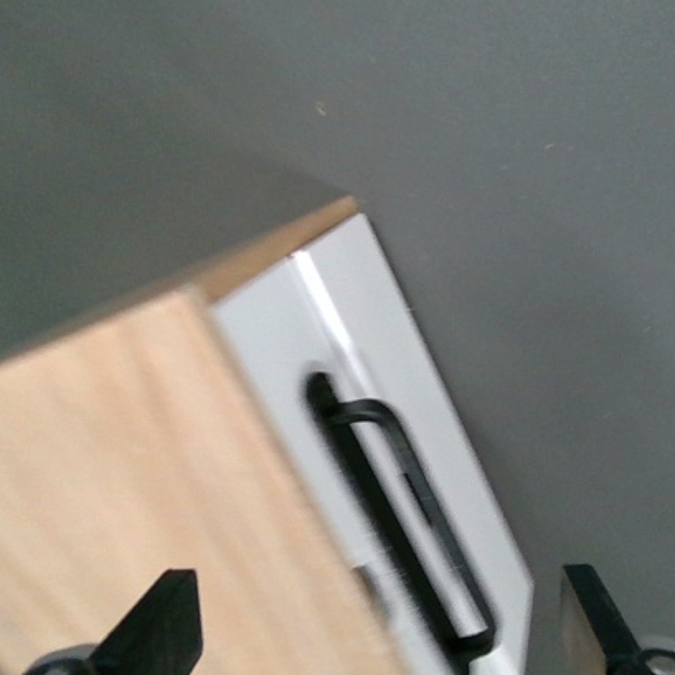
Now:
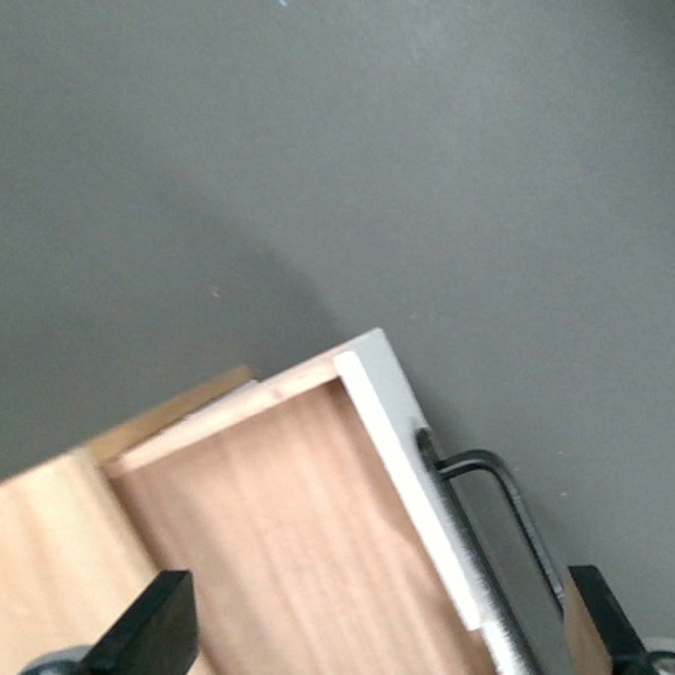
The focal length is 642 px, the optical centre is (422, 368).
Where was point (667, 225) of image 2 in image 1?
out of view
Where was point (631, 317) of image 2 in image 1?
out of view
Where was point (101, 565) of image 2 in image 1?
[219, 412]
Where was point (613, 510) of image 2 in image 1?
out of view
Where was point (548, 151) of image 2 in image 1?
out of view
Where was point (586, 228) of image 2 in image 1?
out of view
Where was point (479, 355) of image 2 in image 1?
[621, 196]
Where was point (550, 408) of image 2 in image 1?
out of view
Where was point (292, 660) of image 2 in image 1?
[403, 511]
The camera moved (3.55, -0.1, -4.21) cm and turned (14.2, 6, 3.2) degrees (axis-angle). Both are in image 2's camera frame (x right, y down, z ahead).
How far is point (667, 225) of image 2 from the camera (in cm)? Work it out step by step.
In image 1: out of view, so can't triangulate
Depth by eye ~ 42.9 cm
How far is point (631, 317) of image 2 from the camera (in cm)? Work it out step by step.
In image 1: out of view, so can't triangulate
Depth by eye ~ 44.3 cm
